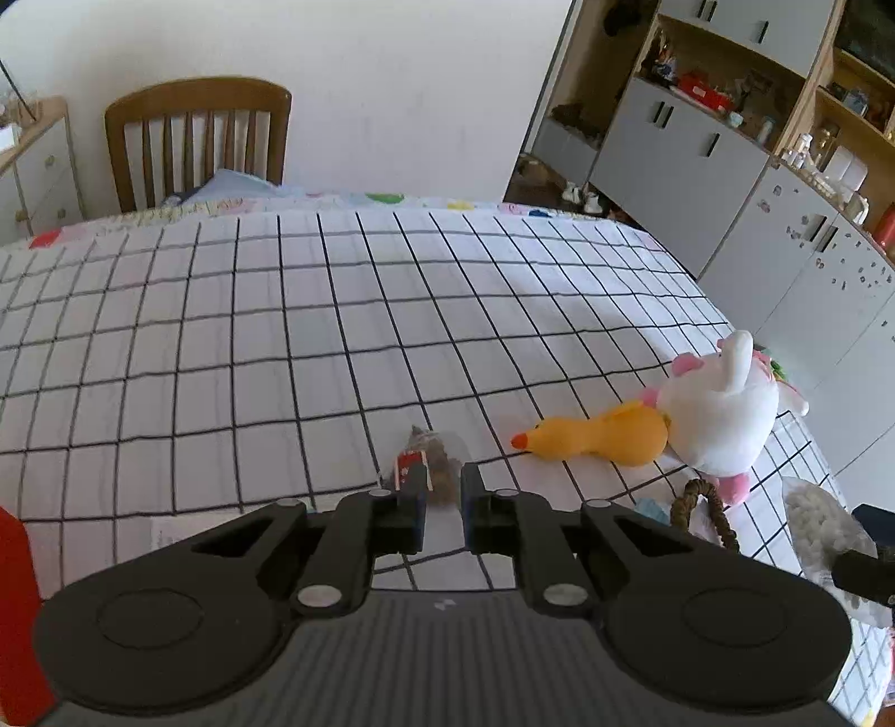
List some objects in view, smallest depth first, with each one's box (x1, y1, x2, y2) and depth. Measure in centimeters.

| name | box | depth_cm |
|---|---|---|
| white plush toy | [643, 331, 808, 505] | 22.7 |
| brown braided rope | [670, 479, 740, 553] | 22.9 |
| yellow rubber duck toy | [511, 401, 668, 467] | 24.4 |
| wooden chair | [105, 77, 291, 213] | 61.5 |
| white cabinet | [699, 165, 838, 332] | 131.9 |
| red object | [678, 73, 734, 115] | 152.6 |
| white cabinet | [590, 79, 768, 276] | 173.1 |
| white cabinet | [533, 119, 597, 186] | 245.0 |

